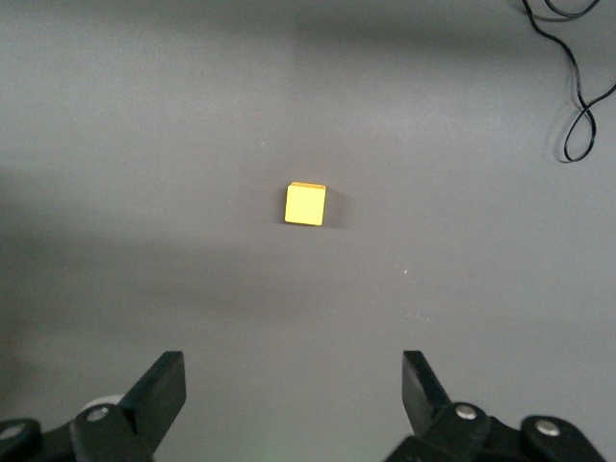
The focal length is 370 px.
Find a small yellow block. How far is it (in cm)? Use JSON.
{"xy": [304, 196], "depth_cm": 50.1}
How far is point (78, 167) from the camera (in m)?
0.553
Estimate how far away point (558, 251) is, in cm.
55.0
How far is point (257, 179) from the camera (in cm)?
54.6
